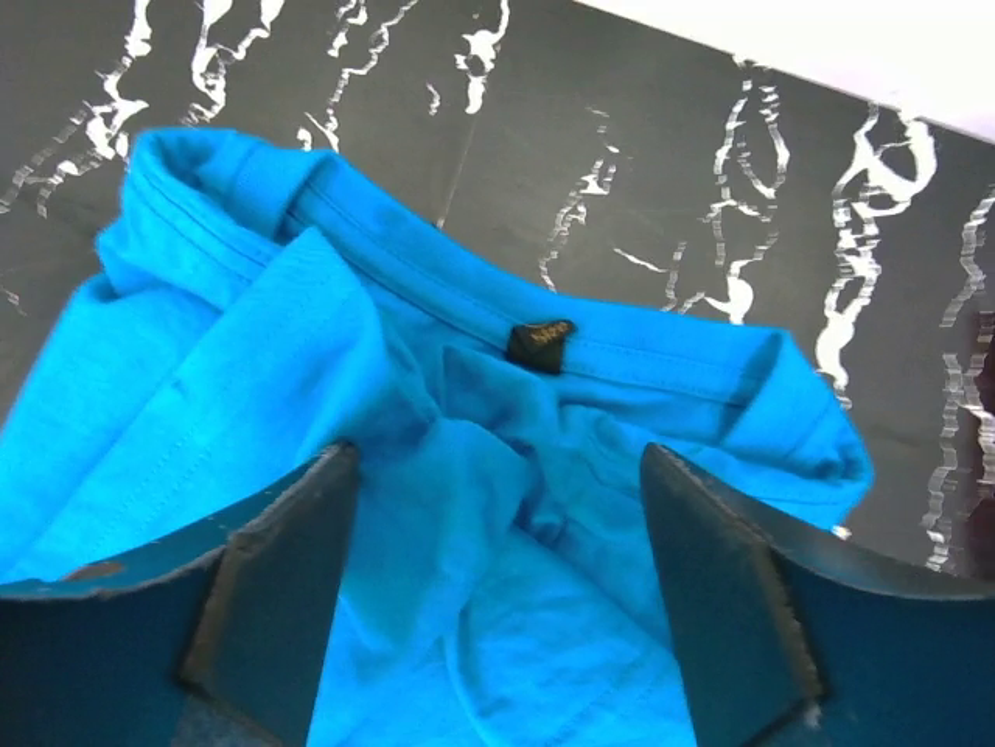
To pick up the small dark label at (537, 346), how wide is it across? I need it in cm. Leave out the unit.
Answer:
1.5
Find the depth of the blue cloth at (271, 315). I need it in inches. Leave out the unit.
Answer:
5.4
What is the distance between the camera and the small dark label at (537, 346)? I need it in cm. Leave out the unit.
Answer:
16.5
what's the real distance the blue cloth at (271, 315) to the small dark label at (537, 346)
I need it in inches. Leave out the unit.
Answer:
2.7
